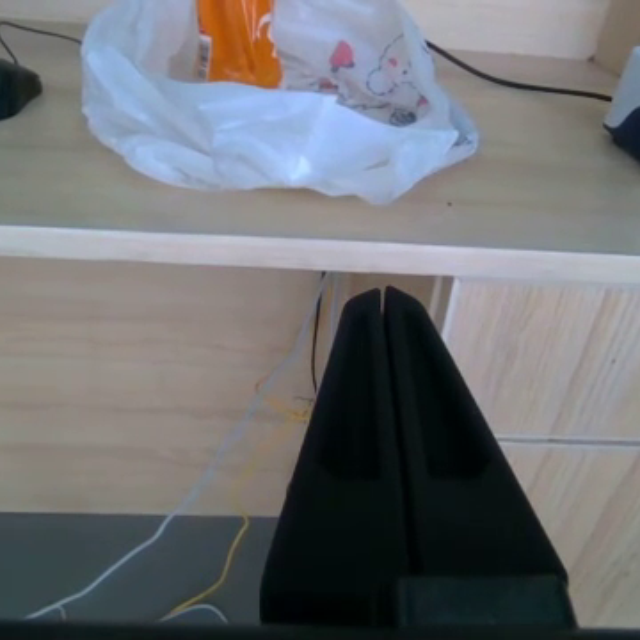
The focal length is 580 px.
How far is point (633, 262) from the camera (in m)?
0.31
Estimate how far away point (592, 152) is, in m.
0.44
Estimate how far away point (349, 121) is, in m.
0.26
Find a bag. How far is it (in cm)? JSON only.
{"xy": [347, 134], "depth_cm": 26.3}
